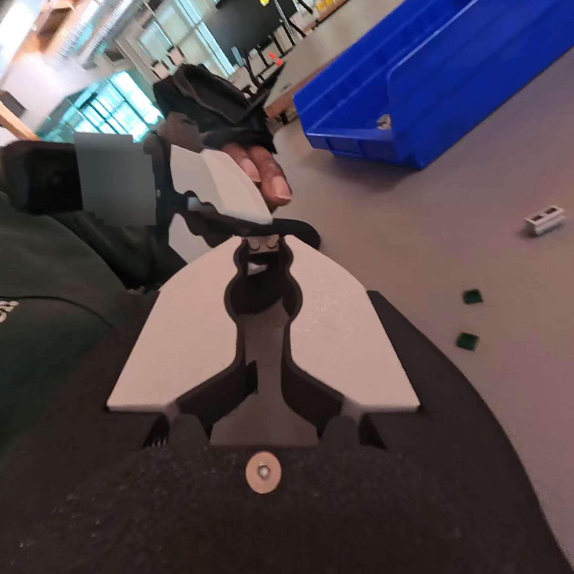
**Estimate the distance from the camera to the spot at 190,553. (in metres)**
Estimated at 0.044 m.

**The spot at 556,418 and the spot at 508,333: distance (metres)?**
Close to 0.043 m.

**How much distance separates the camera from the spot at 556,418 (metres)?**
0.143 m from the camera.

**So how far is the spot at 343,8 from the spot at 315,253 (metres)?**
Just about 1.721 m.

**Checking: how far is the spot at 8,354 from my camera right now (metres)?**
It's roughly 0.213 m from the lens.

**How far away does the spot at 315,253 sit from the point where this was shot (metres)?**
Looks like 0.114 m.

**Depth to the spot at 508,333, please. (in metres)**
Roughly 0.172 m.

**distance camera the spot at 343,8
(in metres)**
Roughly 1.268 m.

